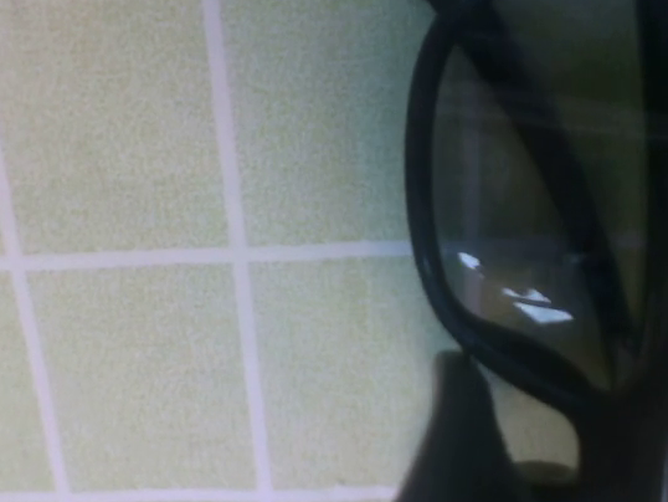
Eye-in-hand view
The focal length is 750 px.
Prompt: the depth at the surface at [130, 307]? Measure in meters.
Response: About 0.142 m.

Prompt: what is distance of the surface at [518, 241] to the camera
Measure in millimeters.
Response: About 128 mm.

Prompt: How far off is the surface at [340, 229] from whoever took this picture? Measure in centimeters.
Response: About 13.5 cm.

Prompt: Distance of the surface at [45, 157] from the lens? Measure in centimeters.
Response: About 13.6 cm.

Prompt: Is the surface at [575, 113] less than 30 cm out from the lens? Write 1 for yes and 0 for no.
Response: 1

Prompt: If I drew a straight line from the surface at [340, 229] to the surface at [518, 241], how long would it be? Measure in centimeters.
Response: About 3.1 cm.

